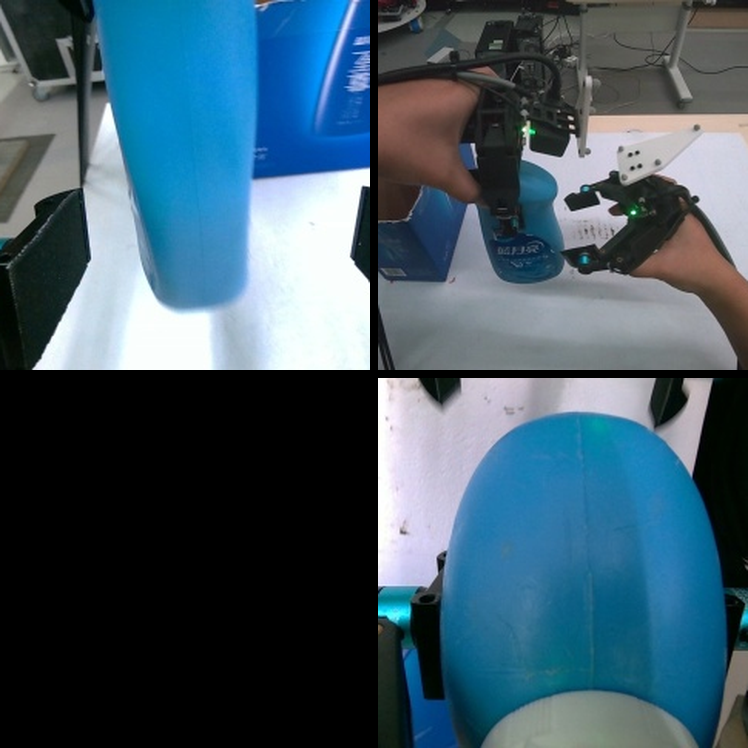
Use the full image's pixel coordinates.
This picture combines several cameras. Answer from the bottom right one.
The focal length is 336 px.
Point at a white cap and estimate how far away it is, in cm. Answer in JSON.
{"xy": [591, 728], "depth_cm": 5.4}
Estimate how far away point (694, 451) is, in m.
0.287
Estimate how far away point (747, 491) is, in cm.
33.9
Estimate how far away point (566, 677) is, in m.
0.063
